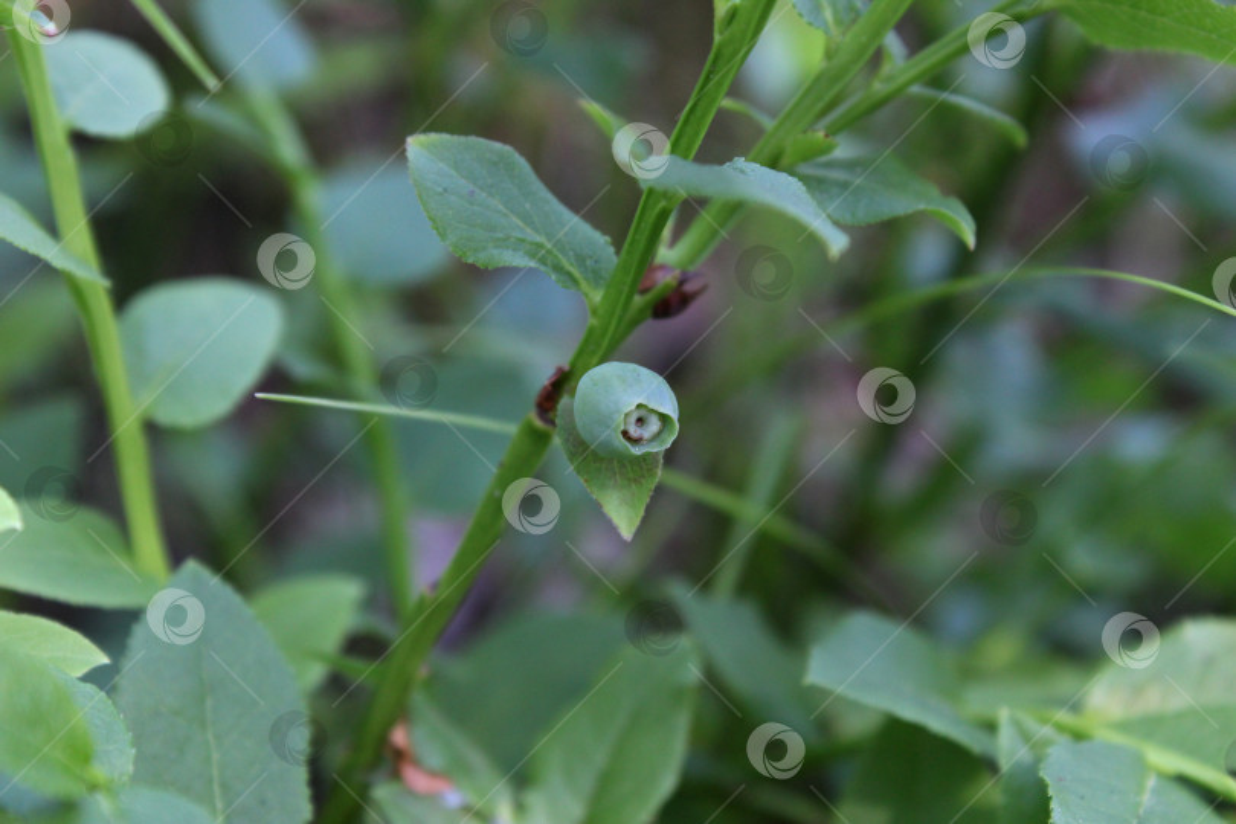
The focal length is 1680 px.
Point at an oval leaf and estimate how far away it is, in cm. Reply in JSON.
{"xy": [197, 347], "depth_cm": 14.2}
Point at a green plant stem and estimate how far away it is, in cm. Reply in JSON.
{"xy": [92, 309], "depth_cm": 12.8}
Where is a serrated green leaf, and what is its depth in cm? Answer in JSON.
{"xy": [751, 193], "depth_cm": 8.8}
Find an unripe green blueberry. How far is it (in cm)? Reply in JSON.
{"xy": [624, 411], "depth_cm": 9.8}
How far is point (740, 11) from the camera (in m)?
0.104
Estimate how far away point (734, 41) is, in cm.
10.4
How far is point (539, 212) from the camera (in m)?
0.111
